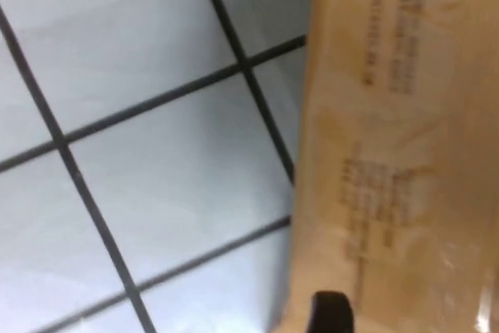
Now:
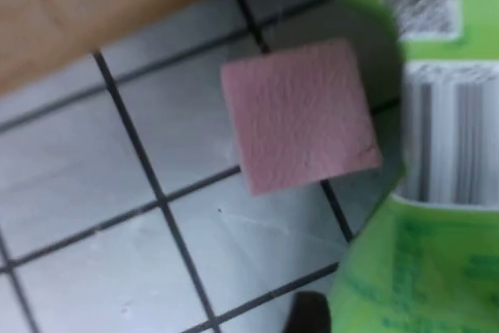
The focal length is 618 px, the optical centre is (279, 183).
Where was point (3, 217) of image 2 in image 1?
[235, 1]
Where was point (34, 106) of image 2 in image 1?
out of view
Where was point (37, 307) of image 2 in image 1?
[280, 114]
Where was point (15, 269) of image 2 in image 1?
[253, 67]
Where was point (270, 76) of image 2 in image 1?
out of view
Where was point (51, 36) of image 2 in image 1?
out of view
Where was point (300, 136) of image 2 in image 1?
out of view
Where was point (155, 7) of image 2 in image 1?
out of view
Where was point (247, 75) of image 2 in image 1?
out of view
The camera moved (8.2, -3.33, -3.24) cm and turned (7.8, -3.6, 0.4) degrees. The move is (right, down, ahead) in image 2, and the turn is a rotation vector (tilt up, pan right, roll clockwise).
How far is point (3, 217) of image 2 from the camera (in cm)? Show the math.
In image 1: (235, 1)
Lens distortion: small
With the camera's turn undone = (235, 1) rotated by (-7.8, 3.6, -0.4) degrees = (274, 90)
Parallax in x = 274 − 3 = 271 px
Pixels from centre = 274 − 279 = -5 px
Depth = (focal length × move right − pixels from centre × move ahead) / parallax = (618 × 8.2 − (-5) × (-3.24)) / 271 = (5067.6 − 16.2) / 271 = 5051.4 / 271 = 18.6 cm
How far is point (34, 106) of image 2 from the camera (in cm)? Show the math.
In image 1: out of view, so can't triangulate
Depth by eye ≈ 19.2 cm
